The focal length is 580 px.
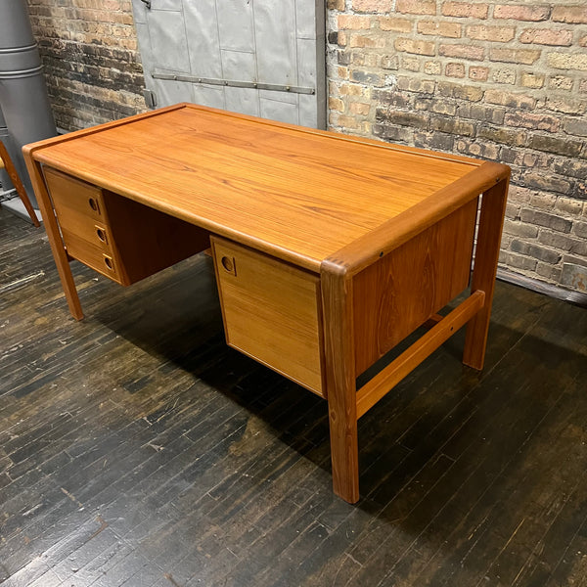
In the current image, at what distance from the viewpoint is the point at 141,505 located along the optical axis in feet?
5.09

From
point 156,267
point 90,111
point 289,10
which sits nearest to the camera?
point 156,267

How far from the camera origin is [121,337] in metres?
2.26

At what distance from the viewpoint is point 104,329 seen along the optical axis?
2.31m

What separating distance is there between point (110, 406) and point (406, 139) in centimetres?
160

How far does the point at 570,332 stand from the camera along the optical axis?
213cm

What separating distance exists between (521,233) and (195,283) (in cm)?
139

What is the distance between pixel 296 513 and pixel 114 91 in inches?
127

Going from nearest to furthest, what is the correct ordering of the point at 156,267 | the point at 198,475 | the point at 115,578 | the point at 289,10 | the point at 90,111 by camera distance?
the point at 115,578 < the point at 198,475 < the point at 156,267 < the point at 289,10 < the point at 90,111

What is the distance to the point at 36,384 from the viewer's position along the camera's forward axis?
2.02 meters

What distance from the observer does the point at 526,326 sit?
2172 millimetres

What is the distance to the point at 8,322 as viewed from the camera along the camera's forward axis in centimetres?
237

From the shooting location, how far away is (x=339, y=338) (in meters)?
1.25

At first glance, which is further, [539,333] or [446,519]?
[539,333]

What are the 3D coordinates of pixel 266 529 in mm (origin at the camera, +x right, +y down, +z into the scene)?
(-68, 594, 1465)

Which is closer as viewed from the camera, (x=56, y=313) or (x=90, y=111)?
(x=56, y=313)

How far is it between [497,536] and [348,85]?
191 centimetres

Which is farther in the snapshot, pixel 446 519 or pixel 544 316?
pixel 544 316

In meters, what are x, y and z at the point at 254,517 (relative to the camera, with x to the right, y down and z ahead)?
(-0.10, 0.58, 1.50)

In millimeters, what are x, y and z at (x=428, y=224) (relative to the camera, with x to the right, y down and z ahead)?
(312, -159, 1341)

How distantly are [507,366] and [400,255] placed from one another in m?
0.84

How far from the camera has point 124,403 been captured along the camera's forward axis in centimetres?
192

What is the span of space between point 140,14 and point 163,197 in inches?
87.1
